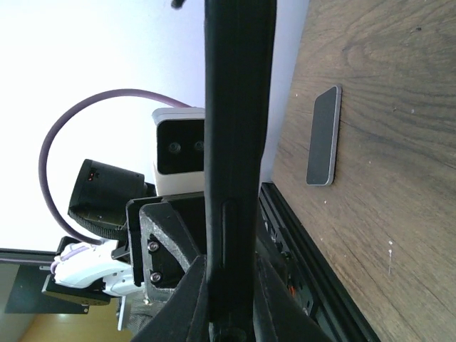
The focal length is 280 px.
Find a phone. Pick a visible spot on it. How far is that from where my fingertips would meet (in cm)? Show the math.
Where the fingertips would meet: pixel (231, 271), depth ≈ 9.5 cm
Phone: pixel (326, 107), depth ≈ 42.0 cm
Forward = object depth − fingertip depth = 42.0 − 9.5 = 32.5 cm
Right of the fingertips ≈ 15.0 cm
Down from the fingertips ≈ -13.1 cm
Total distance = √(forward² + right² + down²) = √(32.5² + 15.0² + (-13.1)²) = 38.1 cm
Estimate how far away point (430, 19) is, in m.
0.255
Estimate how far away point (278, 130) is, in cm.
72.3
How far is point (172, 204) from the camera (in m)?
0.179
